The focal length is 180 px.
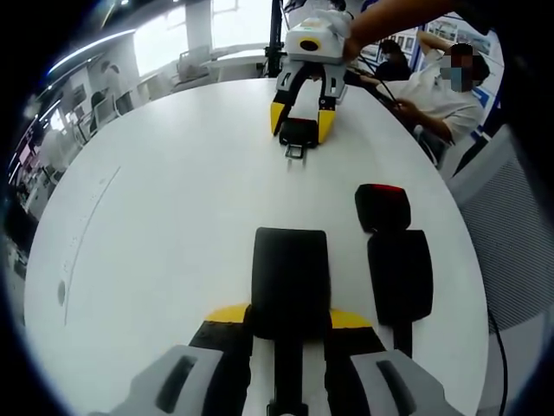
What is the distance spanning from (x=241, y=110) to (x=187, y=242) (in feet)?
0.94

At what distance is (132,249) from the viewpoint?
14.2 cm

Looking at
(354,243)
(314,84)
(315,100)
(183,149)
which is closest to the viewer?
(354,243)

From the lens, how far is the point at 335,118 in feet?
0.96

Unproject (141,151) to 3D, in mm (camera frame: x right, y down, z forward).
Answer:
(-265, -135, 243)

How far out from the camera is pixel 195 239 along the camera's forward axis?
0.499ft

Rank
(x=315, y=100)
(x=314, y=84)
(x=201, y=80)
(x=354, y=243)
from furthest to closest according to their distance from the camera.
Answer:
(x=201, y=80)
(x=314, y=84)
(x=315, y=100)
(x=354, y=243)

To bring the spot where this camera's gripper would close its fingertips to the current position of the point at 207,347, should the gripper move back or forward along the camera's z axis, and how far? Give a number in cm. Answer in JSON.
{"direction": "back", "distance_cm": 5.5}

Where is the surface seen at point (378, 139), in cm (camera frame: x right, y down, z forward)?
(16.0, -14.6, 26.2)

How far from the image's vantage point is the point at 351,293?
13.0 centimetres

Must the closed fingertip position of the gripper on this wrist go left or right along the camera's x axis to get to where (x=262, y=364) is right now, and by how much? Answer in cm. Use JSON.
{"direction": "left", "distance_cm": 1.9}

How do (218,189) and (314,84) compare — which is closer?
(218,189)

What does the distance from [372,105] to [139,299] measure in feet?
1.92

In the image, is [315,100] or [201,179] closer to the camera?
[201,179]

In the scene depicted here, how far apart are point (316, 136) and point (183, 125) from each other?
0.26 meters

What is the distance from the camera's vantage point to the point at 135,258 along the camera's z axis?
0.14m

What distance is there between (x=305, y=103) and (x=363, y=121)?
0.426 ft

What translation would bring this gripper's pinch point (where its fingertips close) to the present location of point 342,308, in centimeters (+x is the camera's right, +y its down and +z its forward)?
(4.0, 0.5, 0.8)

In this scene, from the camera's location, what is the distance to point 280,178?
0.20 m

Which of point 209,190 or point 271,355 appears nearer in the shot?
point 271,355

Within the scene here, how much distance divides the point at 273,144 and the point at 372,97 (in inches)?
17.61

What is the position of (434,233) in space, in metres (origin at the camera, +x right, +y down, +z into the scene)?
(0.174, 0.011, 0.162)

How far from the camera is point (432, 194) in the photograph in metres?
0.20

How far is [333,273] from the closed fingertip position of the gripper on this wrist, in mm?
47

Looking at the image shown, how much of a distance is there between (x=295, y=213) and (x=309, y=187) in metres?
0.04

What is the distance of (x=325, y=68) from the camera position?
191 mm

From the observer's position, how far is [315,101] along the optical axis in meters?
0.34
